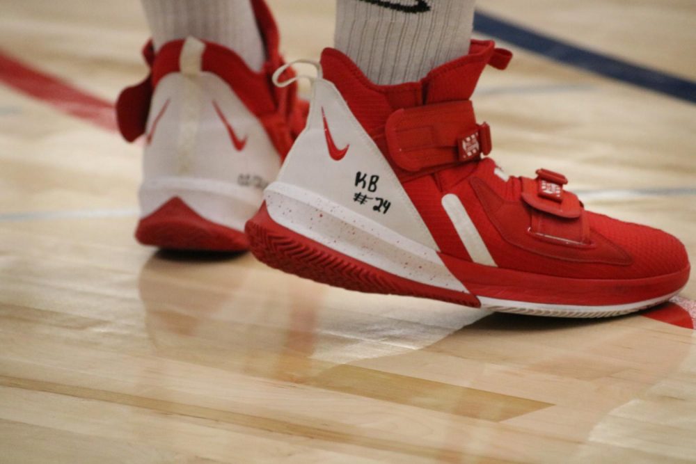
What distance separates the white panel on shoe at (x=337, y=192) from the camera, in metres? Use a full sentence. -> The white panel on shoe at (x=337, y=192) sits 0.928 metres from the camera.
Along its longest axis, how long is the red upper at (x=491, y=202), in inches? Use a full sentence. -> Measured end to end, the red upper at (x=491, y=202) is approximately 10.8 inches.
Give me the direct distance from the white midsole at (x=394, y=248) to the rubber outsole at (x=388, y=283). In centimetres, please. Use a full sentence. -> The estimated distance from the rubber outsole at (x=388, y=283) to the white midsole at (x=394, y=248) is 2.4 centimetres.
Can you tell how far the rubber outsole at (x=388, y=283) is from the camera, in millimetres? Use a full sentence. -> The z-distance from the camera to the rubber outsole at (x=388, y=283) is 930 millimetres.
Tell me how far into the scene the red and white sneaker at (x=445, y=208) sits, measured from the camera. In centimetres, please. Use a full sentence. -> In this image, the depth of the red and white sneaker at (x=445, y=208) is roughly 92.8 centimetres.
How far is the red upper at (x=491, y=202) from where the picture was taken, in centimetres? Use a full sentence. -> The range from the camera to the red upper at (x=491, y=202) is 93.5 centimetres.
